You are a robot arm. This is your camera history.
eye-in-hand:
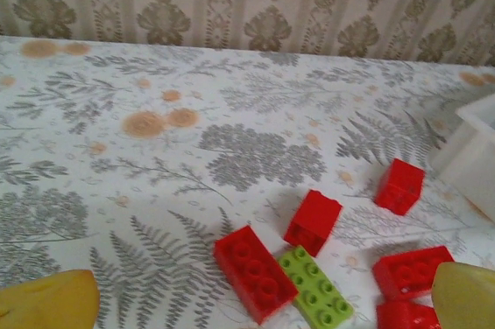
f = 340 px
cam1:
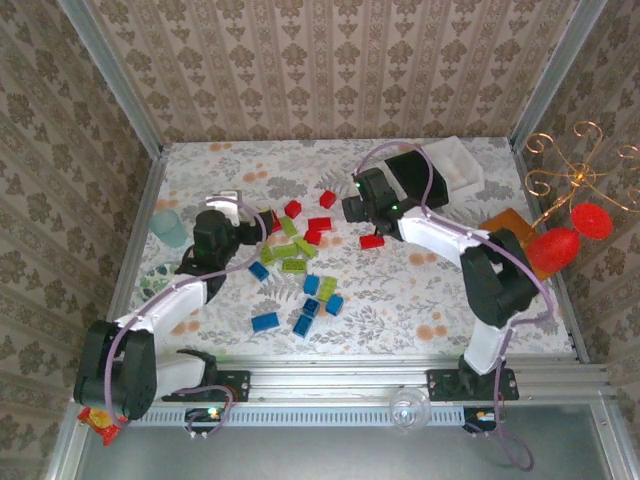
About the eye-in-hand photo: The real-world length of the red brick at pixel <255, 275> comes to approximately 2.5 in.
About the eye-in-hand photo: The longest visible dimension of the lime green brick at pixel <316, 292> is 2.5 in.
